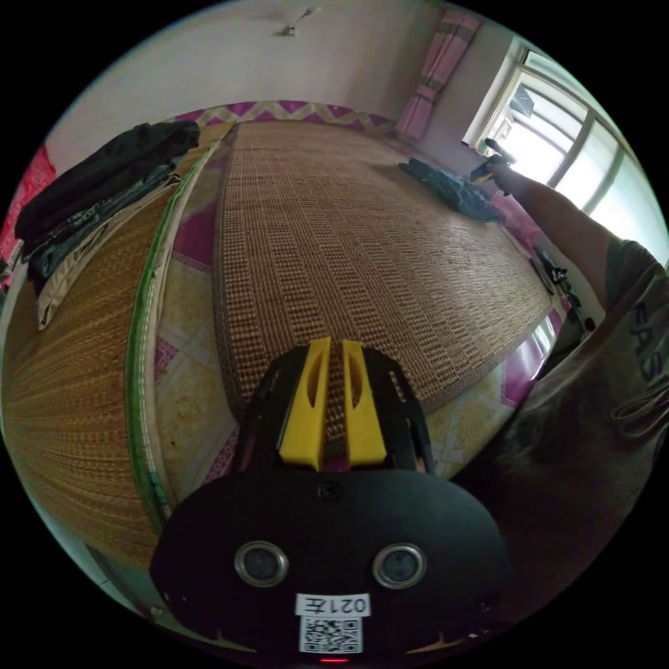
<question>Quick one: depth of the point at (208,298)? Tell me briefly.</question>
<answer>That's 24.5 centimeters.</answer>
